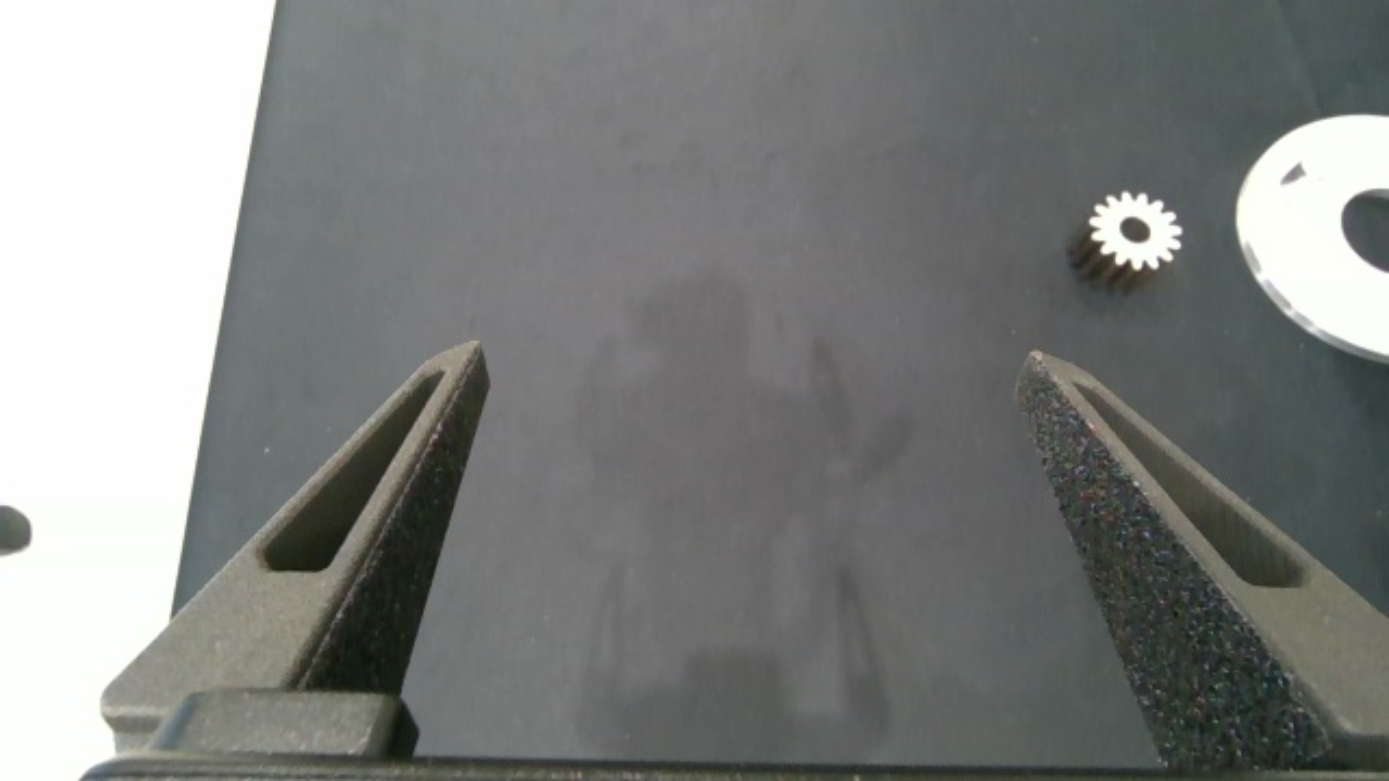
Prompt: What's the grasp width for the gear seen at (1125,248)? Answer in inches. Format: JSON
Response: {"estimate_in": 1.6}

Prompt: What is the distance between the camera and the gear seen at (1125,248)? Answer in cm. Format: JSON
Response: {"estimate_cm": 33.6}

